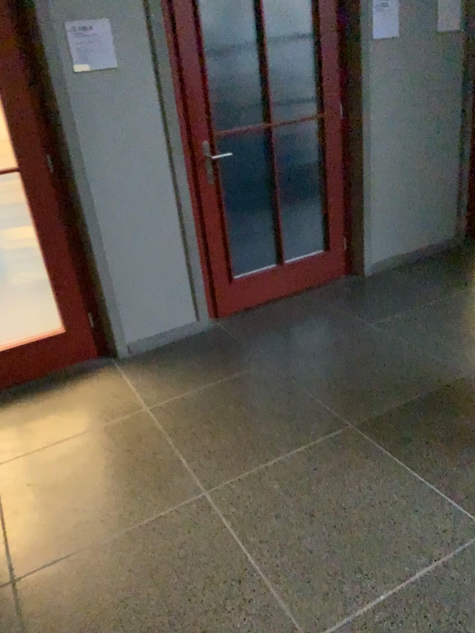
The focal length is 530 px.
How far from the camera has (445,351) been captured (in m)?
2.68

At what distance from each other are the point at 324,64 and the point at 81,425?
2490mm

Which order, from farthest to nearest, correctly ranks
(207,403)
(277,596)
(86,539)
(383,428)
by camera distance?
1. (207,403)
2. (383,428)
3. (86,539)
4. (277,596)

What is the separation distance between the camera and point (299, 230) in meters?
3.78

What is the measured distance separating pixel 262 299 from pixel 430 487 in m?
1.86

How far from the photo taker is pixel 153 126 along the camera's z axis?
2762mm

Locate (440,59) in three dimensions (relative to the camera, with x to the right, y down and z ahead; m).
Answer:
(1.37, -1.69, 3.56)

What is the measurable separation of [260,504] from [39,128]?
2.02m

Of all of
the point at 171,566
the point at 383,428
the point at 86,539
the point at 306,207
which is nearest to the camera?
the point at 171,566

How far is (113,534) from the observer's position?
1829 mm

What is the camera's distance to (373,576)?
1.56 metres

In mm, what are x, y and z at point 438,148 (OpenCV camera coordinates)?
(1447, -1158, 3797)

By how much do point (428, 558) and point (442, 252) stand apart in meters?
2.91

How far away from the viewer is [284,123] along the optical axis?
3291mm

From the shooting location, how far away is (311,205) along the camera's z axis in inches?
149

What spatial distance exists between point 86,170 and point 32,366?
3.61 ft

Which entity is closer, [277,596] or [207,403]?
[277,596]

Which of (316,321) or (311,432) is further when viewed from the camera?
(316,321)

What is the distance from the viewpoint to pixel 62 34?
7.97ft

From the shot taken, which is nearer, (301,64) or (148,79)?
(148,79)

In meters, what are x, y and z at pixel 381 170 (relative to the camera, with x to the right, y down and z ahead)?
(0.99, -0.95, 3.61)

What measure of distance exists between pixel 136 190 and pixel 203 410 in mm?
1228

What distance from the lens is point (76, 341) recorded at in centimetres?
301
